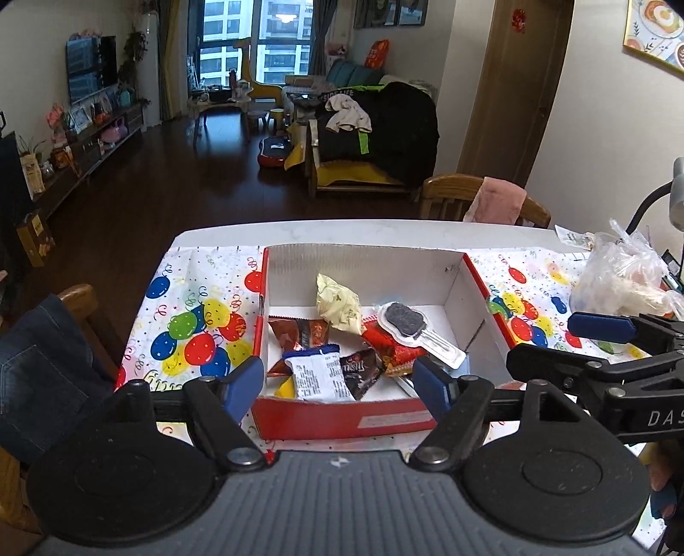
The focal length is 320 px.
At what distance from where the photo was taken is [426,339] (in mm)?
368

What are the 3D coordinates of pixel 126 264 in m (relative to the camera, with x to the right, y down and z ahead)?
(-1.206, -0.114, 1.532)

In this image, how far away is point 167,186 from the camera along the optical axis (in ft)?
7.313

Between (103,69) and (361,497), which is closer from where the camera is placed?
(361,497)

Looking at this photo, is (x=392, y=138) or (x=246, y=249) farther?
(x=392, y=138)

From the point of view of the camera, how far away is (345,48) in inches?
142.02

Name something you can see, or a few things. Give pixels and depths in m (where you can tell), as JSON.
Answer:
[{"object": "low media shelf", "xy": [98, 141], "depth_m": 2.298}, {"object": "clear blister-packed chocolate lollipop", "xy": [412, 329]}]

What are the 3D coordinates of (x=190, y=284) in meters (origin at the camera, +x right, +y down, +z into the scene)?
(-0.235, -0.001, 0.473)

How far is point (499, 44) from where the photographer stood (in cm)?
159.4

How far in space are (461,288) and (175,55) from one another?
483.8 cm

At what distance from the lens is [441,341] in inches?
14.32

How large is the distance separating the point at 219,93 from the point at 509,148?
2.793 m

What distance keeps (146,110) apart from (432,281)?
460.9 centimetres

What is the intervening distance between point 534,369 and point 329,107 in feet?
6.781

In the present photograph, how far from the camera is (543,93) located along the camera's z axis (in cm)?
188.5

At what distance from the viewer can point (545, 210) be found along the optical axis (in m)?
0.847

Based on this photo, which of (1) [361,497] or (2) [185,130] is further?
(2) [185,130]

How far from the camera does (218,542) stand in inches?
1.36
